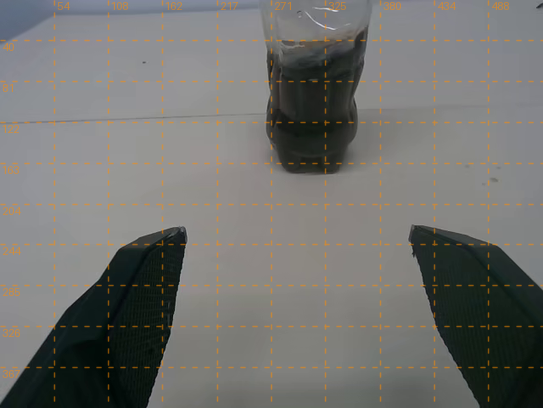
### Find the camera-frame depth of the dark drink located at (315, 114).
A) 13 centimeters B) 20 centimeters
B)

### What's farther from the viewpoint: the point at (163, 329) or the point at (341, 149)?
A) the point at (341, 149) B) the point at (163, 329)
A)

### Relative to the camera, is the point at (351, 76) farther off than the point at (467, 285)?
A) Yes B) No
A)

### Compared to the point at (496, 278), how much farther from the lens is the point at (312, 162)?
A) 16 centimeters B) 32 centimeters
A)

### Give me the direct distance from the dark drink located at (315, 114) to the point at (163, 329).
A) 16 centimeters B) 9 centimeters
A)

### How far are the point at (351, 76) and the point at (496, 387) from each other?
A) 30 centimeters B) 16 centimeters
B)

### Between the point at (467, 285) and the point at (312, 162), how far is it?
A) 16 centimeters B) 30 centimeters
A)

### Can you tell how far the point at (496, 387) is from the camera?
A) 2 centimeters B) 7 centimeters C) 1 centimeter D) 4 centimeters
B)

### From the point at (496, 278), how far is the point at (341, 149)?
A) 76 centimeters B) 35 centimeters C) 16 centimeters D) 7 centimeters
C)

